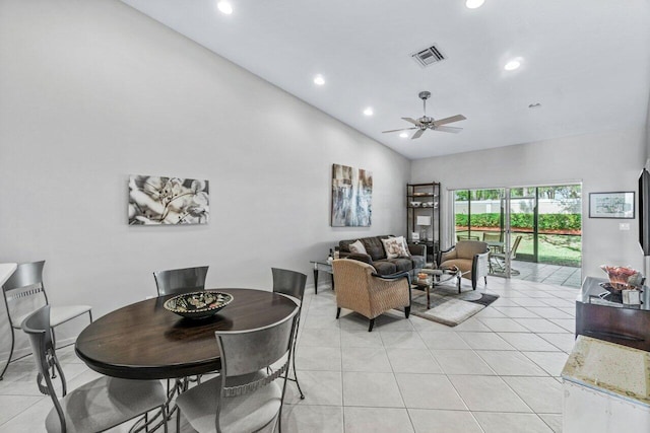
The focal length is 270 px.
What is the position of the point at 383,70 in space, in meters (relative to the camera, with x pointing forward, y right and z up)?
(3.74, 0.80, 2.01)

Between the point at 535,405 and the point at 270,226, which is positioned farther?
the point at 270,226

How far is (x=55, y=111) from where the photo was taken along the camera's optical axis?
271cm

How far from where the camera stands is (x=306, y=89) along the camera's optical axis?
4555 mm

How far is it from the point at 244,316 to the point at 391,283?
2183mm

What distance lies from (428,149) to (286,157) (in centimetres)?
385

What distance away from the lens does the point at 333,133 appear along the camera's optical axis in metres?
5.53

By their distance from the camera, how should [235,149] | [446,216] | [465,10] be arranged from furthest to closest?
[446,216] → [235,149] → [465,10]

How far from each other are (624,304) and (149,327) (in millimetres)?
3463

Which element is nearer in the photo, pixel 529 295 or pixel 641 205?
pixel 641 205

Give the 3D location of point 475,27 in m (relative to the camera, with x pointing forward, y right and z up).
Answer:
(2.80, 1.55, 1.95)

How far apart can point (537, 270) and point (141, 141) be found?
8.10m

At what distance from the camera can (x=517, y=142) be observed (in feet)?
18.8

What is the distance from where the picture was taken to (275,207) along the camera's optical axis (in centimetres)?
455

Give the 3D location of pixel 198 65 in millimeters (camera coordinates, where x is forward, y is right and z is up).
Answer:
(3684, -1711, 2048)

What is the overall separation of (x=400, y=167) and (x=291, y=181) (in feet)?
12.2

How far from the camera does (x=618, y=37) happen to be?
8.95 feet

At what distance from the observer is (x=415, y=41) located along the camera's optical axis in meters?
3.10

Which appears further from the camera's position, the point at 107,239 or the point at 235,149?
the point at 235,149

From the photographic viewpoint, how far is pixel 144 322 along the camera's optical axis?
64.0 inches

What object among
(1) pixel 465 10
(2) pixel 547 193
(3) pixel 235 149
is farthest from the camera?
(2) pixel 547 193

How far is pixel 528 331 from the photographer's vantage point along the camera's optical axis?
10.8 feet

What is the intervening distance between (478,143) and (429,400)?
5587 millimetres
